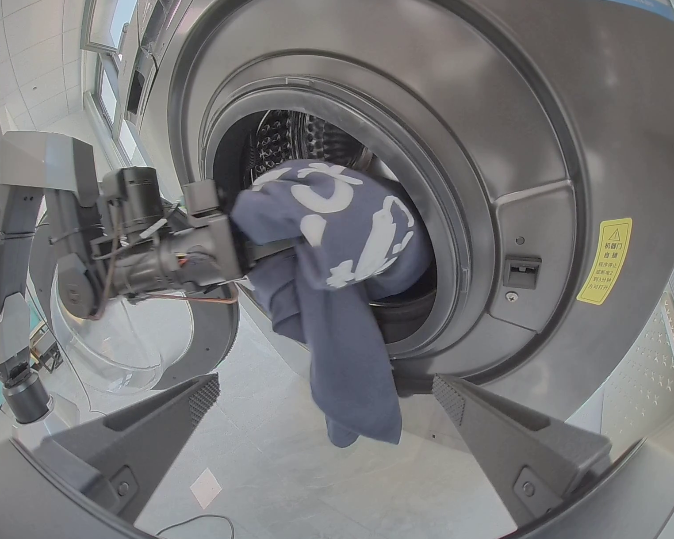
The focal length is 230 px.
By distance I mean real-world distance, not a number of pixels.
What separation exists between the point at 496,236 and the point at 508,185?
0.104ft

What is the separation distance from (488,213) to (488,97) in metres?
0.061

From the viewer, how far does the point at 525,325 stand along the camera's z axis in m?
0.135

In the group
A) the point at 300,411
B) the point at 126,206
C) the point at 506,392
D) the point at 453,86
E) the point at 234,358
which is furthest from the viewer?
the point at 234,358

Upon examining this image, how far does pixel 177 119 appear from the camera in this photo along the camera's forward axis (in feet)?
0.670

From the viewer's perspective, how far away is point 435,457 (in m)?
0.376

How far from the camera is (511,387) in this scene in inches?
6.83

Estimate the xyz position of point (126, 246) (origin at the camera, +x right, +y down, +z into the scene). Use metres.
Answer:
(-0.192, -0.020, 0.159)

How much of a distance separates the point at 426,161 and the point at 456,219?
0.126 ft

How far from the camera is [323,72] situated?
0.108m

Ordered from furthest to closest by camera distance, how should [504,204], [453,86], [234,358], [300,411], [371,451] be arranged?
[234,358] → [300,411] → [371,451] → [504,204] → [453,86]

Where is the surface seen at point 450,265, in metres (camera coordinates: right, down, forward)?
(0.077, -0.002, 0.147)

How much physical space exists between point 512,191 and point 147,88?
15.52 inches

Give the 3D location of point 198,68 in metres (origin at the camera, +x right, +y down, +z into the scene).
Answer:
(-0.123, -0.182, 0.141)

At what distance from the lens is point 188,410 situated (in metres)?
0.069

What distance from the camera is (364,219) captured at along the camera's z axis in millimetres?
123

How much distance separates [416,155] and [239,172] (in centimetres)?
24.0

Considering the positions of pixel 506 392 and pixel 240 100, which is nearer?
pixel 240 100

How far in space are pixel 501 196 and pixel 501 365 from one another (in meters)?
0.153

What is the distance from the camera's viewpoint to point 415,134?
0.109 meters

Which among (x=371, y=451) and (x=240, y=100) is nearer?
(x=240, y=100)

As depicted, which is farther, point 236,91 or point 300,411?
point 300,411

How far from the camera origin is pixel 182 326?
0.357 meters
